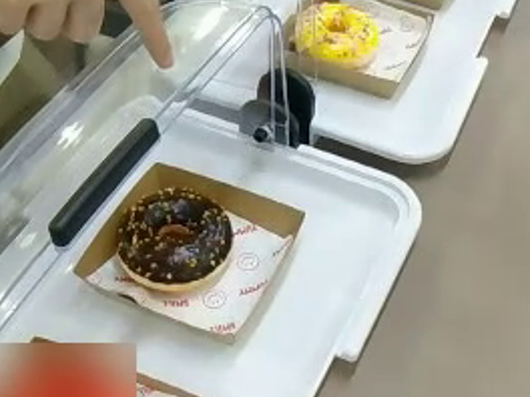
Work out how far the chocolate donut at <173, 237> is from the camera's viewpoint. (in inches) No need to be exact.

22 in

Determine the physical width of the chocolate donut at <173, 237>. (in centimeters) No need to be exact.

9 cm

